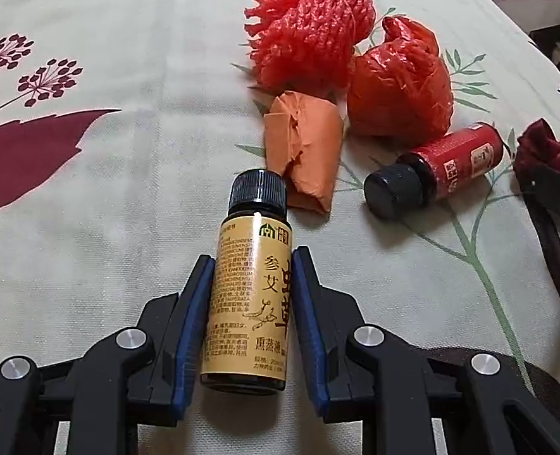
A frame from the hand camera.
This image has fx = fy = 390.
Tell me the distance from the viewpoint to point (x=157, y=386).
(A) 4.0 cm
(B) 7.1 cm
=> (B)
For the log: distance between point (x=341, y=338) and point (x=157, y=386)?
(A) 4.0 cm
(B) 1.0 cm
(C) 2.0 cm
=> (A)
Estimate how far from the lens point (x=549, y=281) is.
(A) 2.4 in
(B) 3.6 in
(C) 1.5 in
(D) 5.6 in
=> (D)
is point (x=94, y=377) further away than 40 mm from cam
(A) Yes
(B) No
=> (A)
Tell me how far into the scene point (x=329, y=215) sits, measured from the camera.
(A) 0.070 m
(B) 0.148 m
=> (B)
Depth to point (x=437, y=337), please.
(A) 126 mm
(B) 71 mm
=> (A)
